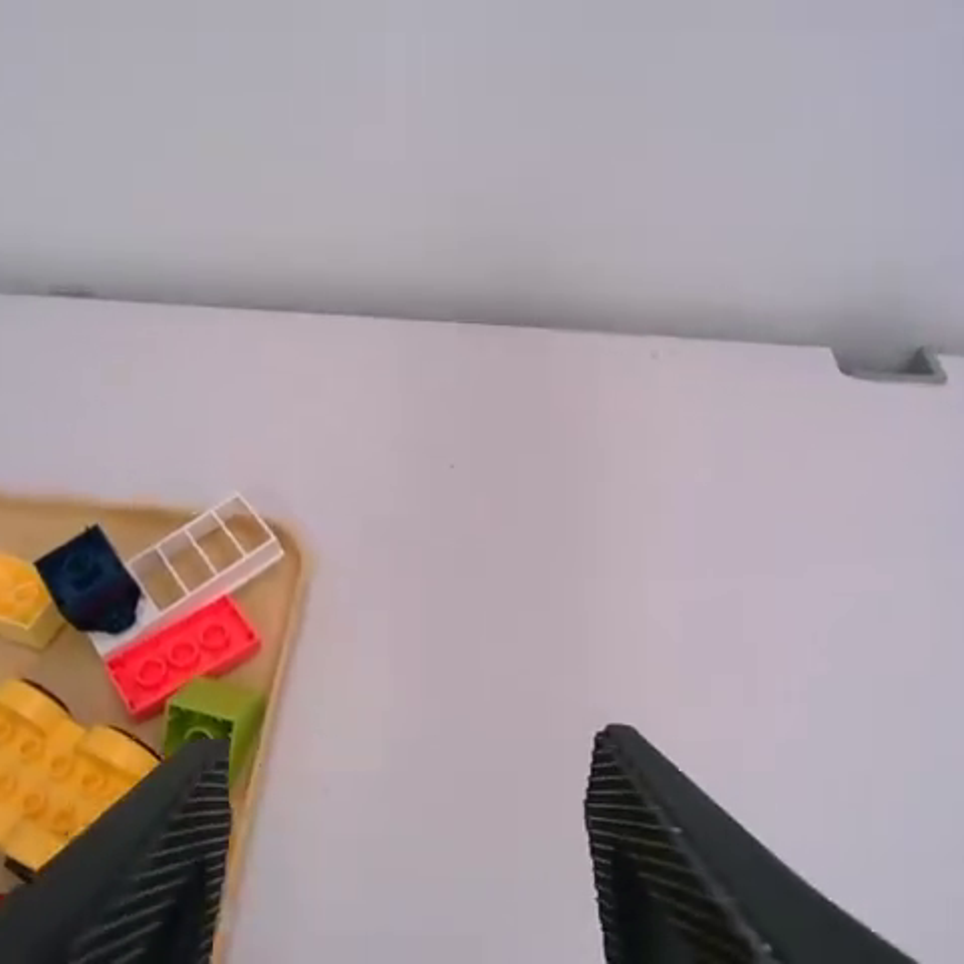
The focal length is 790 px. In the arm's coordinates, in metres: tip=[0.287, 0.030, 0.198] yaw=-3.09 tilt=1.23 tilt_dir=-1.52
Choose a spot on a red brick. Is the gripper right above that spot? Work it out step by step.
Red brick: pixel (183, 657)
Where the gripper would land: below the image
Error right in the image ≈ -0.103 m
Error up in the image ≈ 0.153 m
Image right, in the arm's axes = (cos(yaw), sin(yaw)) = (cos(-3.09), sin(-3.09)) = (-0.999, -0.052)
Image up, in the arm's axes = (-sin(yaw), cos(yaw)) = (0.052, -0.999)
Move = error right × image right + error up × image up = -0.103 × (-0.999, -0.052) + 0.153 × (0.052, -0.999) = (0.111, -0.147) m
New position = tip + move = (0.287, 0.030) + (0.111, -0.147) = (0.398, -0.117) m
Distance to move = √(0.111² + (-0.147)²) = 0.184 m
Lined up (within 0.02 m)? 0.184 ≥ 0.02, so no
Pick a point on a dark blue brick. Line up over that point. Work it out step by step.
Dark blue brick: pixel (87, 581)
Where the gripper would land: below the image
Error right in the image ≈ -0.140 m
Error up in the image ≈ 0.166 m
Image right, in the arm's axes = (cos(yaw), sin(yaw)) = (cos(-3.09), sin(-3.09)) = (-0.999, -0.052)
Image up, in the arm's axes = (-sin(yaw), cos(yaw)) = (0.052, -0.999)
Move = error right × image right + error up × image up = -0.140 × (-0.999, -0.052) + 0.166 × (0.052, -0.999) = (0.148, -0.159) m
New position = tip + move = (0.287, 0.030) + (0.148, -0.159) = (0.435, -0.129) m
Distance to move = √(0.148² + (-0.159)²) = 0.217 m
Lined up to begin with (within 0.02 m)? 0.217 ≥ 0.02, so no
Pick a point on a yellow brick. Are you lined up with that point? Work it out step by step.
Yellow brick: pixel (7, 589)
Where the gripper would land: below the image
Error right in the image ≈ -0.192 m
Error up in the image ≈ 0.184 m
Image right, in the arm's axes = (cos(yaw), sin(yaw)) = (cos(-3.09), sin(-3.09)) = (-0.999, -0.052)
Image up, in the arm's axes = (-sin(yaw), cos(yaw)) = (0.052, -0.999)
Move = error right × image right + error up × image up = -0.192 × (-0.999, -0.052) + 0.184 × (0.052, -0.999) = (0.201, -0.174) m
New position = tip + move = (0.287, 0.030) + (0.201, -0.174) = (0.488, -0.144) m
Distance to move = √(0.201² + (-0.174)²) = 0.266 m
Lined up (within 0.02 m)? 0.266 ≥ 0.02, so no
